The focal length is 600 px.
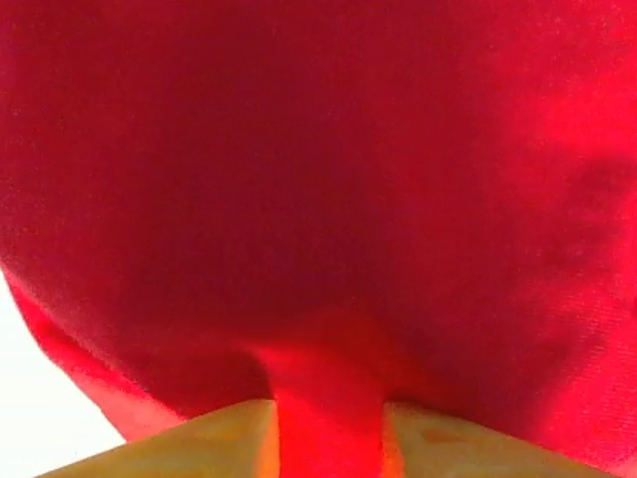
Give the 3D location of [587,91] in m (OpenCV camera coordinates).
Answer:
(0.041, -0.022, 0.088)

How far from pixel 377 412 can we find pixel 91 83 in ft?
0.223

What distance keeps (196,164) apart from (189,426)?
0.037 metres

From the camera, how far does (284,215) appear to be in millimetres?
88

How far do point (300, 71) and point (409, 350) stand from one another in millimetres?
46

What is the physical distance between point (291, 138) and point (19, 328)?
70 millimetres

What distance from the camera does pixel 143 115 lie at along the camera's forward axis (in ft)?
0.283

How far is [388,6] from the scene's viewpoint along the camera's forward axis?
81 mm

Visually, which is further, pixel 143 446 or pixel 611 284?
pixel 611 284

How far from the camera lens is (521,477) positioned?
7.0 cm

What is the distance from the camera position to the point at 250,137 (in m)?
0.085

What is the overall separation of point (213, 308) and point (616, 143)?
67 millimetres

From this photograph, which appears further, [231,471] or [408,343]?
[408,343]

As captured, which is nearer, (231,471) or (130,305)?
(231,471)

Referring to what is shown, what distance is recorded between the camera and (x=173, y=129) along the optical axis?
0.283ft

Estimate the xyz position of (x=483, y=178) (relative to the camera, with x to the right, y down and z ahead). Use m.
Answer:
(0.025, -0.009, 0.089)

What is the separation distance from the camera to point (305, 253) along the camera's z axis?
8.9cm

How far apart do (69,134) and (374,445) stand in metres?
0.070

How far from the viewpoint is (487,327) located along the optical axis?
95 millimetres

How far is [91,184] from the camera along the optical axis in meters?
0.089

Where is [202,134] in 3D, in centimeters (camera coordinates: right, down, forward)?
(-1.7, -1.5, 8.6)
